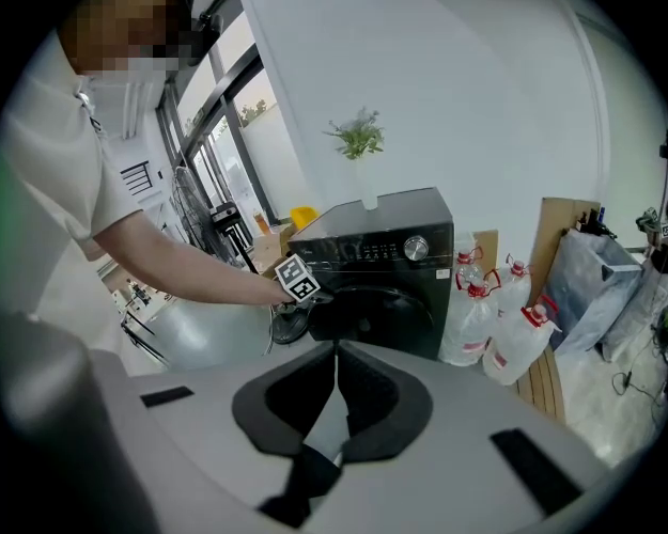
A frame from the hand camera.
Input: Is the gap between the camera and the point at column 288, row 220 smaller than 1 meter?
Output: no
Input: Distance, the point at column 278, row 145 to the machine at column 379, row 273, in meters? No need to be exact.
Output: 1.70 meters
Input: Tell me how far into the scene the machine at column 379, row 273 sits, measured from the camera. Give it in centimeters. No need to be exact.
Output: 51 centimeters
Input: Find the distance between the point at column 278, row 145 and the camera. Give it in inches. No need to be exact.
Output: 54 inches
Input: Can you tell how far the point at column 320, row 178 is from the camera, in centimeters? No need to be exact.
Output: 115 centimeters
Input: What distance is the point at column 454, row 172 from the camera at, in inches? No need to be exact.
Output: 29 inches
